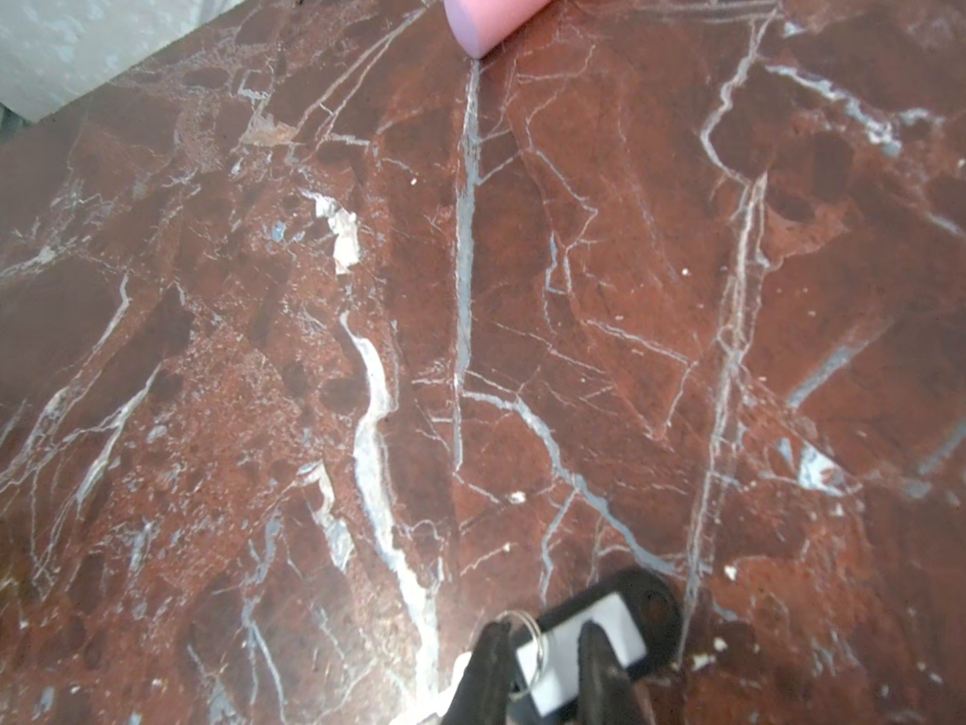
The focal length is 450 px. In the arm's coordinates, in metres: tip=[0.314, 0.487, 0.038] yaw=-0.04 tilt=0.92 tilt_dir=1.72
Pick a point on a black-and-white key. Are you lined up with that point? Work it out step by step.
Black-and-white key: pixel (628, 638)
Going straight down, the gripper lands at: (552, 638)
Error right in the picture: about 0.019 m
Error up in the picture: about 0.001 m
Picture right, in the arm's axes = (cos(yaw), sin(yaw)) = (cos(-0.04), sin(-0.04)) = (0.999, -0.040)
Picture up, in the arm's axes = (-sin(yaw), cos(yaw)) = (0.040, 0.999)
Move = error right * picture right + error up * picture up = 0.019 * (0.999, -0.040) + 0.001 * (0.040, 0.999) = (0.019, 0.000) m
New position = tip + move = (0.314, 0.487) + (0.019, 0.000) = (0.333, 0.487) m
Distance to move = sqrt(0.019^2 + 0.000^2) = 0.019 m
Lined up (within 0.02 m)? 0.019 < 0.02, so yes
